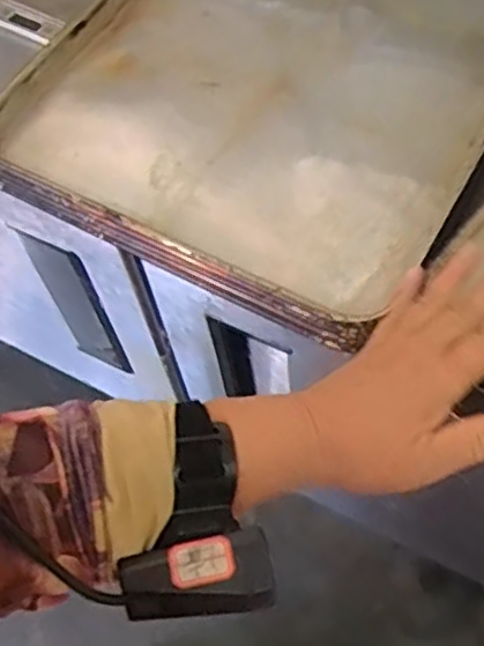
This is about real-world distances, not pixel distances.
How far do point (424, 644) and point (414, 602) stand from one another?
6.1cm

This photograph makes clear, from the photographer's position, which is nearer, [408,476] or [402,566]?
[408,476]

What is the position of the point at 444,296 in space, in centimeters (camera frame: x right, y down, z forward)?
(11.5, -1.5, 43.4)

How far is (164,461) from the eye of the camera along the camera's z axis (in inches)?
14.43

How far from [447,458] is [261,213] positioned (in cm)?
30.5

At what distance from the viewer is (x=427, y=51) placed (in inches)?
27.91

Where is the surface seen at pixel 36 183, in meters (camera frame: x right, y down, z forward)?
(-0.170, -0.116, 0.635)

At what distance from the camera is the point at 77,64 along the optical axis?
73.8 centimetres

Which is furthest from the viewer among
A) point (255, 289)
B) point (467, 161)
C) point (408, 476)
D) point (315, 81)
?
point (315, 81)

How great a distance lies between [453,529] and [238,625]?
15.70 inches

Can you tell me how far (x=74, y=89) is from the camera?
728 millimetres

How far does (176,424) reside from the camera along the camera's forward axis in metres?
0.383

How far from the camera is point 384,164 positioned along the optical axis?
0.642 m

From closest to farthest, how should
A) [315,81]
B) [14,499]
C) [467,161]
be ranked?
[14,499], [467,161], [315,81]

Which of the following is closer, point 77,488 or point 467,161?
point 77,488

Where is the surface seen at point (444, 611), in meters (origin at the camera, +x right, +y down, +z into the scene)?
(0.318, 0.452, 1.226)

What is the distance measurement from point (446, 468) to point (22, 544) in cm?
20.3

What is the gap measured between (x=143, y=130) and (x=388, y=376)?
385mm

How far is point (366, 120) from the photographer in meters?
0.671

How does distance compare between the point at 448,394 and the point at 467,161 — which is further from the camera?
the point at 467,161

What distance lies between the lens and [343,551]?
1.286 m

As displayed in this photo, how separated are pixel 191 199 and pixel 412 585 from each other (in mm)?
861

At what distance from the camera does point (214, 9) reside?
75.2 cm
